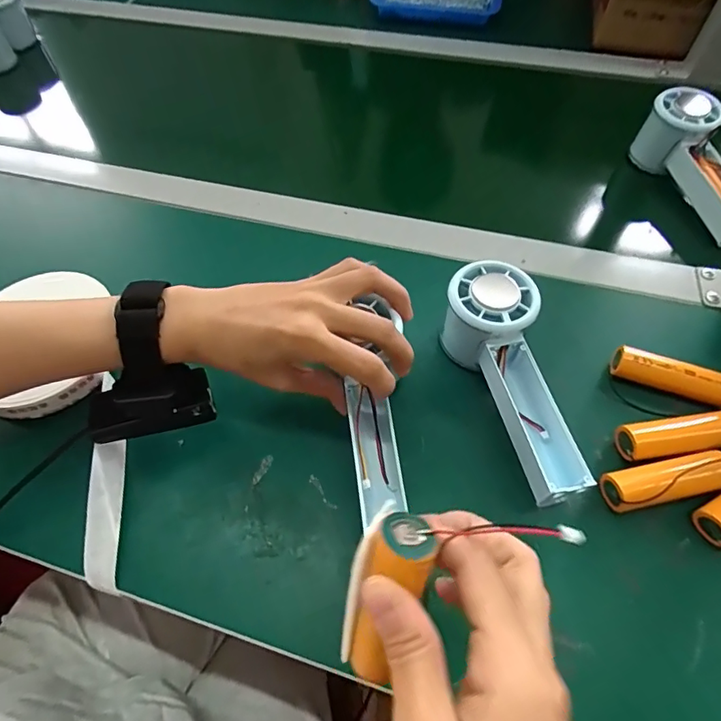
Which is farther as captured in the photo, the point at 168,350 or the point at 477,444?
the point at 477,444

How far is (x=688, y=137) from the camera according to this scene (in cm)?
42.7

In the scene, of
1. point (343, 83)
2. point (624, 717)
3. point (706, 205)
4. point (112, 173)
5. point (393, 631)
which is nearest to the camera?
point (393, 631)

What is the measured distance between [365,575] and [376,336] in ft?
0.42

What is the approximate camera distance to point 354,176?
1.11 metres

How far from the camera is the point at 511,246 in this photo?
16.13 inches

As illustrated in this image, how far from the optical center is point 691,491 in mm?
296

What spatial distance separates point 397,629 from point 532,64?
664mm

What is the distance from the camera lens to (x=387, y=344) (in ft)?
0.89

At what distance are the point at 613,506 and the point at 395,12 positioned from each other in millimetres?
657

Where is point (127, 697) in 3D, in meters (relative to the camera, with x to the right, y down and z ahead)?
(-0.175, 0.250, 0.371)

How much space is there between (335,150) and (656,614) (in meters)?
0.98

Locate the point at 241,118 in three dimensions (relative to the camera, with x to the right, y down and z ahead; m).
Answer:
(-0.214, -0.435, 0.811)

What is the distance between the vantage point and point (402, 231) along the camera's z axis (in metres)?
0.42

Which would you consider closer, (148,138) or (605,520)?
(605,520)

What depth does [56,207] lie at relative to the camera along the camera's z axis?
44.8 centimetres

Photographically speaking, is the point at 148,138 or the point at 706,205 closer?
the point at 706,205

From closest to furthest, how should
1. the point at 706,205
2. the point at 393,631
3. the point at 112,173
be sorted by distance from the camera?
the point at 393,631 < the point at 706,205 < the point at 112,173

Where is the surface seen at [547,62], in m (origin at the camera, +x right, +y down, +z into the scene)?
(0.235, -0.379, 0.588)

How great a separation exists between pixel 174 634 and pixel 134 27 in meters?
0.76

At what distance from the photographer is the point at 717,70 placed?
20.92 inches

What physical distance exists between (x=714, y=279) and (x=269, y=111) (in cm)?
73.0

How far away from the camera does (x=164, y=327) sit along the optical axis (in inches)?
10.30
